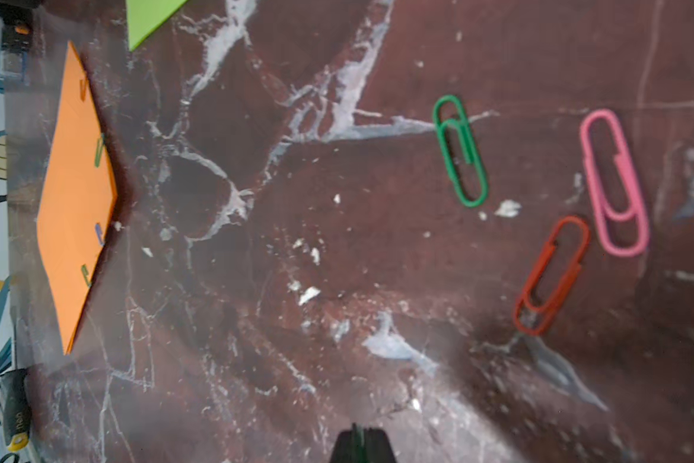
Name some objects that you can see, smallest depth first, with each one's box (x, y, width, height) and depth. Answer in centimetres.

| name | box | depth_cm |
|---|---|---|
| pink paper clip | [580, 109, 70, 148] | 8.3 |
| red paper clip | [514, 215, 77, 121] | 9.2 |
| green paper clip | [432, 95, 56, 113] | 10.2 |
| orange paper | [37, 43, 79, 311] | 31.9 |

